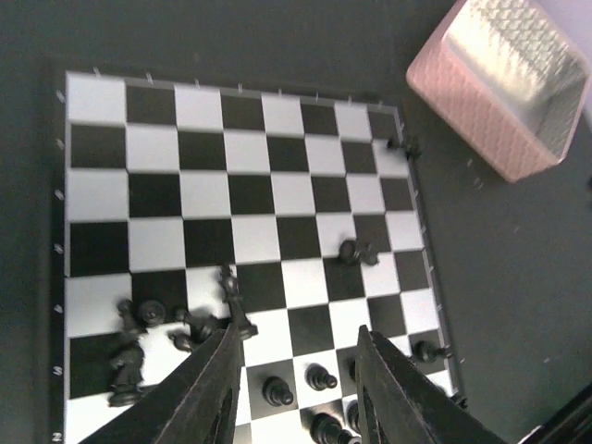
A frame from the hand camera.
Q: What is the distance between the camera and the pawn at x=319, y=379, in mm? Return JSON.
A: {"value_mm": 231}
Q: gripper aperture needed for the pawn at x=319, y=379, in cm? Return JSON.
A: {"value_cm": 1.8}
